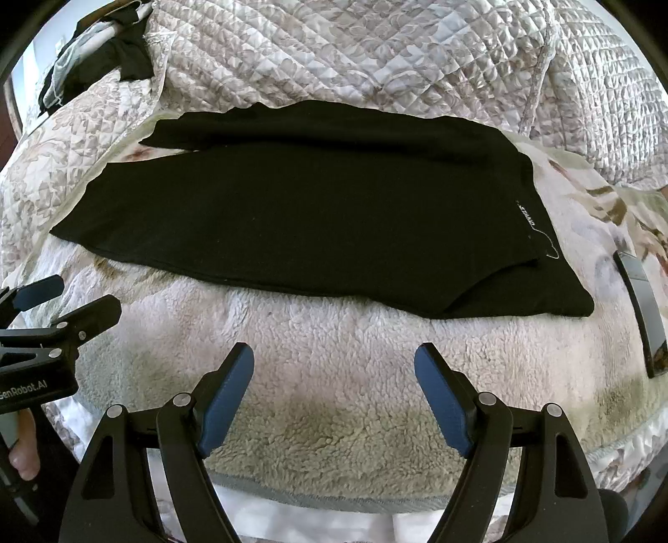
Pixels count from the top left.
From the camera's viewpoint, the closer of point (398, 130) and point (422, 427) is point (422, 427).
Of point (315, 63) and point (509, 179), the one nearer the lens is point (509, 179).
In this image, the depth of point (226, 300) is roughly 0.15 m.
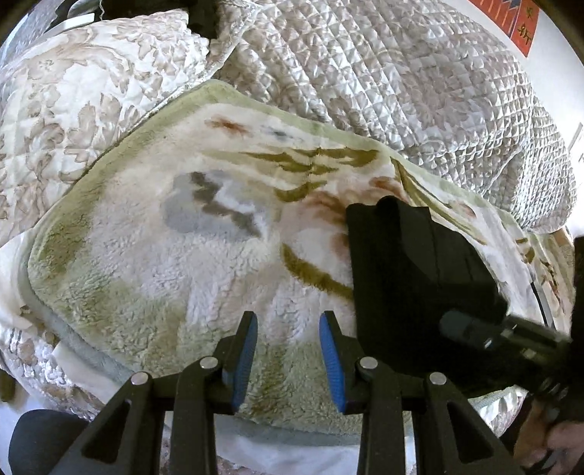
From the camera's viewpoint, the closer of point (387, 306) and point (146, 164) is point (387, 306).
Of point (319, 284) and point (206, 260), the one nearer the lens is point (206, 260).
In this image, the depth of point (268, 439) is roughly 0.10 m.
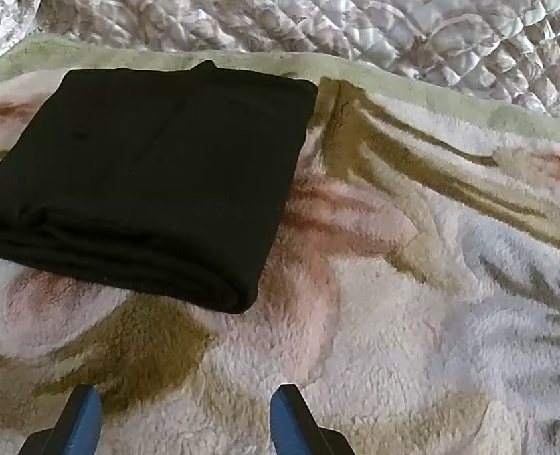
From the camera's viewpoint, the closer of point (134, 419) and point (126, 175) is point (134, 419).
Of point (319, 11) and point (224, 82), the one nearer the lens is point (224, 82).
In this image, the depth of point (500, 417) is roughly 0.14 m.
